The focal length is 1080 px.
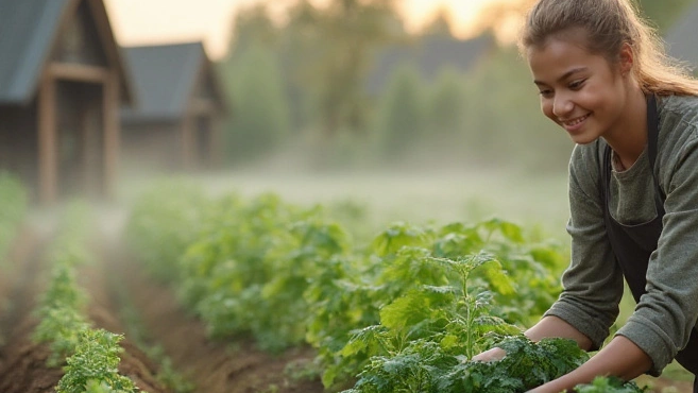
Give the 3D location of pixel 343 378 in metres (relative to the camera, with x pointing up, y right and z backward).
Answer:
(-0.96, -0.03, -5.67)

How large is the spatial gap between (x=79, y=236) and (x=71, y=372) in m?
11.2

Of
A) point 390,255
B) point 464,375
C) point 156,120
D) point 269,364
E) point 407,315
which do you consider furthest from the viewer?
point 156,120

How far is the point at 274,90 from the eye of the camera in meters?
54.7

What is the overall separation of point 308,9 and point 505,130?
1191 cm

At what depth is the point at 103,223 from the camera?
77.3 feet

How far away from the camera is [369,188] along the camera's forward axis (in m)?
35.9

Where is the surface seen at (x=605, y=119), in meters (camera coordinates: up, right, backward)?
(0.27, 0.87, -3.64)

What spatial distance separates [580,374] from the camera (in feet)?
11.3

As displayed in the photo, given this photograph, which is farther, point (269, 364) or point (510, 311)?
point (269, 364)

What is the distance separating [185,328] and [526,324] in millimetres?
4290

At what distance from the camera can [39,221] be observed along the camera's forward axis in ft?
74.2

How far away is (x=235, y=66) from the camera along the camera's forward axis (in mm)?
57702

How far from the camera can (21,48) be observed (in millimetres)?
23714

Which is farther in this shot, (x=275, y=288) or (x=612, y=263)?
(x=275, y=288)

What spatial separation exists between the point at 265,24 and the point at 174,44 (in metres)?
21.8

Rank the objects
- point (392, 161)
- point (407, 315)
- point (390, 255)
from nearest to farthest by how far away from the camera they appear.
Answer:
point (407, 315) → point (390, 255) → point (392, 161)

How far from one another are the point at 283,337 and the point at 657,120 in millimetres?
4053

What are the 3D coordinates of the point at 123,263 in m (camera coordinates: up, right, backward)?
(-0.98, -3.21, -15.85)

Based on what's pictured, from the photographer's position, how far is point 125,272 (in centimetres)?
1473

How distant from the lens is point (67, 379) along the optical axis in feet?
15.5

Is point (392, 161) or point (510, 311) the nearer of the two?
point (510, 311)

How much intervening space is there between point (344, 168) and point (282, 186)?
13.5 metres
